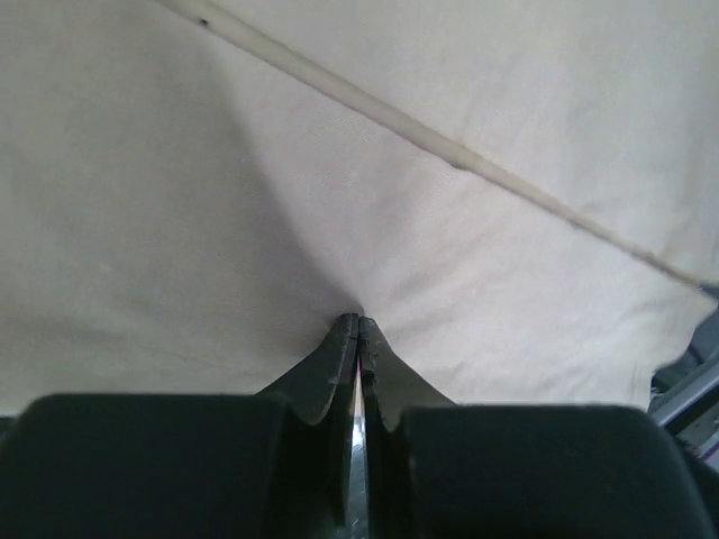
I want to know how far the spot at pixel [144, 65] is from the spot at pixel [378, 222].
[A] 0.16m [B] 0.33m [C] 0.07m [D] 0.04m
C
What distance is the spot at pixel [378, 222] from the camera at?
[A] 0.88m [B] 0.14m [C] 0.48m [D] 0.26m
B
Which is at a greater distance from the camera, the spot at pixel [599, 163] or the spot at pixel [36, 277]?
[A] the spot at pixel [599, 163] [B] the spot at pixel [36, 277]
A
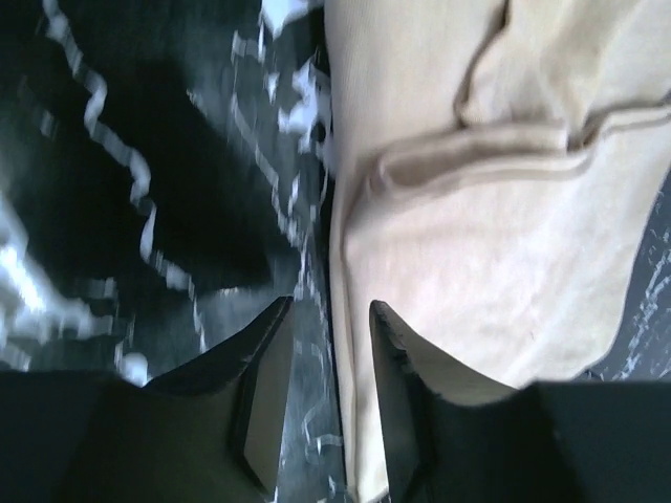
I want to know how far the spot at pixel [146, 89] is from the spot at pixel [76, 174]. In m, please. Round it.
0.03m.
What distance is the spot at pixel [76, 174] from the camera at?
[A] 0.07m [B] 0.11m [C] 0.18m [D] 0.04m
B
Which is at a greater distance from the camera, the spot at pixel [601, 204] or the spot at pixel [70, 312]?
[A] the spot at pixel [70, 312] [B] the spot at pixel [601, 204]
B
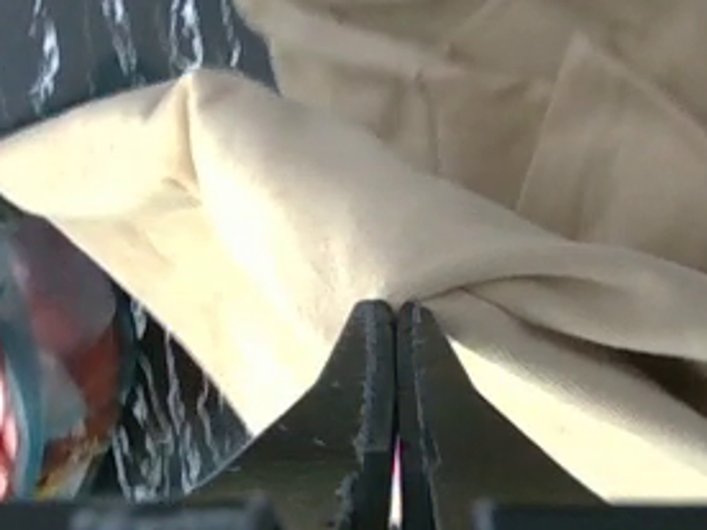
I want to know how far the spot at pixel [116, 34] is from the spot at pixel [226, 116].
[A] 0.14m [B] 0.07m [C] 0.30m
C
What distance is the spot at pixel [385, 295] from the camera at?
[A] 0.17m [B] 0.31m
A
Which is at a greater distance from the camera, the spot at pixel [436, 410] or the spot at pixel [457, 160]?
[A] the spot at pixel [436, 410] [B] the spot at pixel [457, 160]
B
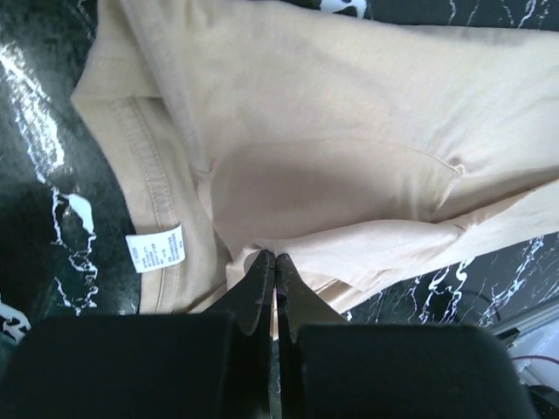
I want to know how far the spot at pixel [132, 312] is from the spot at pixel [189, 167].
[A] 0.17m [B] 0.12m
B
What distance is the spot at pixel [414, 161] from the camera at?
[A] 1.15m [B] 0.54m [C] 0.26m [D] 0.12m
C
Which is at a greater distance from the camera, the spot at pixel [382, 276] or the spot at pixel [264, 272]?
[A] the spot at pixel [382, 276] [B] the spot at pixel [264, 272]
A
